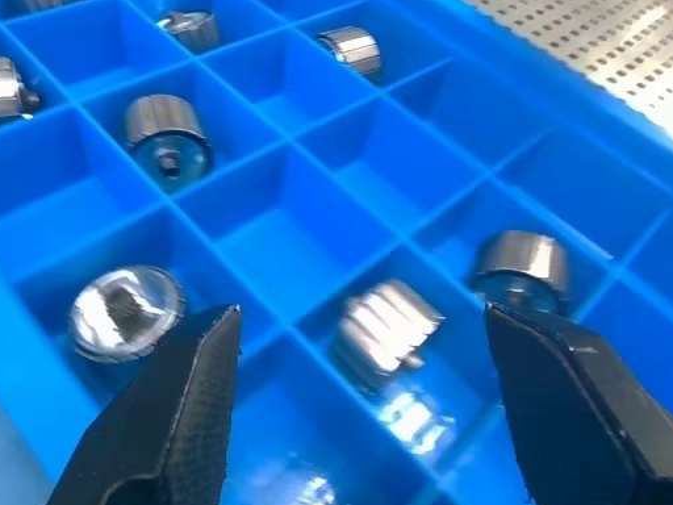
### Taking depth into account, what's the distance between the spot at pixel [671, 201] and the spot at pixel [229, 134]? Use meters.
0.178 m.

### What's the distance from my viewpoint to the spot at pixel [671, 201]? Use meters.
0.207 m.

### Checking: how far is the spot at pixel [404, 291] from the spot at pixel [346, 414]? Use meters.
0.044 m.

